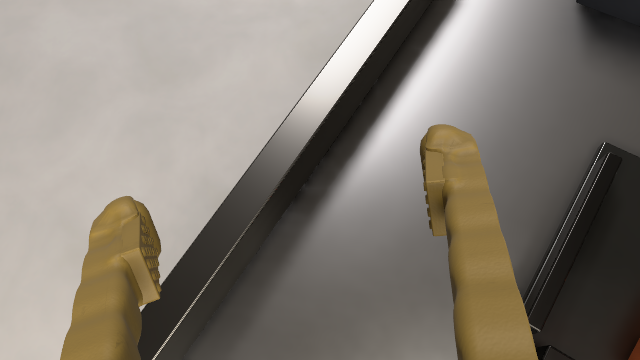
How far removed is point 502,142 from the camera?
41.3cm

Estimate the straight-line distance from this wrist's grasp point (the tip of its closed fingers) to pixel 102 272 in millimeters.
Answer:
68

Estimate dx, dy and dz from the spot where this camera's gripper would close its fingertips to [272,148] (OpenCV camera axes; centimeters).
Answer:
(-2.6, -2.9, 20.2)

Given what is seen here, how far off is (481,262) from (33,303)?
152.4cm

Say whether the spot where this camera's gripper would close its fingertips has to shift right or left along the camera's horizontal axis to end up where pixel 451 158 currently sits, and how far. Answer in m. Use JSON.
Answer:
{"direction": "right", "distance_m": 0.052}

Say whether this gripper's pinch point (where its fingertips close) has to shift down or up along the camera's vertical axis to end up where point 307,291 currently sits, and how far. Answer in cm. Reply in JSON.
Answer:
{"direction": "down", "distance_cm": 8.5}

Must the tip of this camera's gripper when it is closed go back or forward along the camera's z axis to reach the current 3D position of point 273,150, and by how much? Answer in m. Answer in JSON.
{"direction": "forward", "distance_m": 0.201}

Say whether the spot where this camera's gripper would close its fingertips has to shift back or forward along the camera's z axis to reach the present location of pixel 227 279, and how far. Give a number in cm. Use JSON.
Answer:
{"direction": "forward", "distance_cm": 19.4}

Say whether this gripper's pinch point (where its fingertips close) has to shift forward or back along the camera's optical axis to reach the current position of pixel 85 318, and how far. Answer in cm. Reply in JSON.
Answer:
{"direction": "back", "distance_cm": 6.3}

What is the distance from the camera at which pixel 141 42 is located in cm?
165.0

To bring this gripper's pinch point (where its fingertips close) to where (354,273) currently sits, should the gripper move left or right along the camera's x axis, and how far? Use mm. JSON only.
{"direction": "right", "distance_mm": 39}

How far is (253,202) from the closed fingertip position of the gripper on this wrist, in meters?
0.19

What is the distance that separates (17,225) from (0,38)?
74.9cm

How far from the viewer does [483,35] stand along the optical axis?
17.99 inches

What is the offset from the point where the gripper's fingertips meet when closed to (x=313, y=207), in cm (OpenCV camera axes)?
(0.6, 1.9, 23.3)

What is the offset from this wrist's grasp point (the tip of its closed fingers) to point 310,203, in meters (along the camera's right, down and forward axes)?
(0.004, 0.016, 0.235)

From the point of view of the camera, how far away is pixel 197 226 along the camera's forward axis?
1.37 m

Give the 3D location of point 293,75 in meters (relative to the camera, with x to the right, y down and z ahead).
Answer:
(-0.086, -0.338, 1.540)

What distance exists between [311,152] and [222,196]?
105.2cm

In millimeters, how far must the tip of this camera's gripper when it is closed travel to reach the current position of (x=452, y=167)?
61
